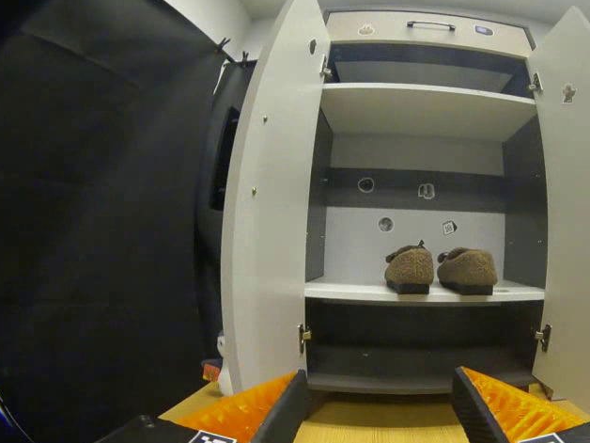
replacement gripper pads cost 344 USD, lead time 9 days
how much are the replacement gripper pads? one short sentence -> The replacement gripper pads cost 344 USD.
Could you work out the distance between the spot at 388,313 and the cabinet seen at 423,112? Reply in plain English. -> Somewhere around 57.0 centimeters.
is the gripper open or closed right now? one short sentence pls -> The gripper is open.
Is it the spot at 408,122 or the spot at 553,279 that's closer to the camera? Reply in plain English. -> Closer: the spot at 553,279
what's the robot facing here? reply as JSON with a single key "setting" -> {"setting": "tall white cabinet with its doors open"}
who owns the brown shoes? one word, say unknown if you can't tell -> Unknown
depth from camera for the spot at 487,23
Reply in plain English. -> Somewhere near 46.7 centimeters.
Could you work out the distance between the spot at 487,23 and the spot at 553,279? Reply in plain English. -> Around 69.2 centimeters.
